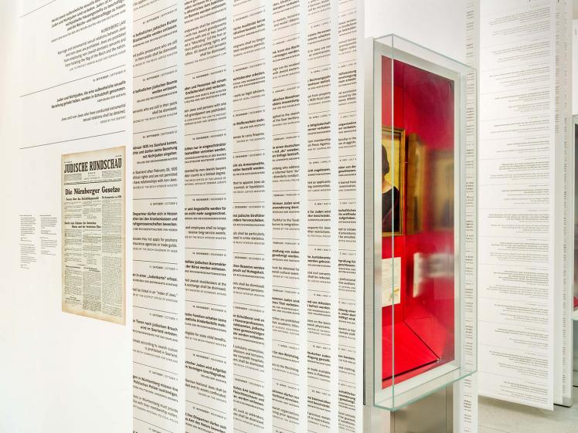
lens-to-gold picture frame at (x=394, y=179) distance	2.4 meters
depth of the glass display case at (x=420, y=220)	2.6 meters
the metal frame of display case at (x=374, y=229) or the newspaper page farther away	The metal frame of display case
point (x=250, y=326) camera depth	1.9 meters
